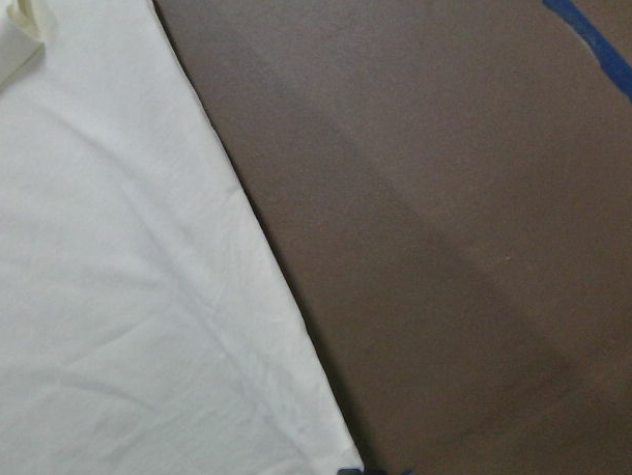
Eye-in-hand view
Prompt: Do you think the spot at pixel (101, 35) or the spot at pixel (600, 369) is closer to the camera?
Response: When the spot at pixel (101, 35) and the spot at pixel (600, 369) are compared by distance to the camera, the closer is the spot at pixel (600, 369).

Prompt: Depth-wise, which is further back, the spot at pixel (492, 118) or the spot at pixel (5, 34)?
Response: Ranking the spot at pixel (492, 118) and the spot at pixel (5, 34) by depth, the farther comes out as the spot at pixel (5, 34).

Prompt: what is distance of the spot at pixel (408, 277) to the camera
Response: From the viewpoint of this photo, the spot at pixel (408, 277) is 221 millimeters away.

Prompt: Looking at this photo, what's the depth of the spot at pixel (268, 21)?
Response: The distance from the camera to the spot at pixel (268, 21) is 249 millimeters.

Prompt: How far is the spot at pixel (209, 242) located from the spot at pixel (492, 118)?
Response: Measured in 3D, the distance from the spot at pixel (209, 242) to the spot at pixel (492, 118) is 147 millimeters.

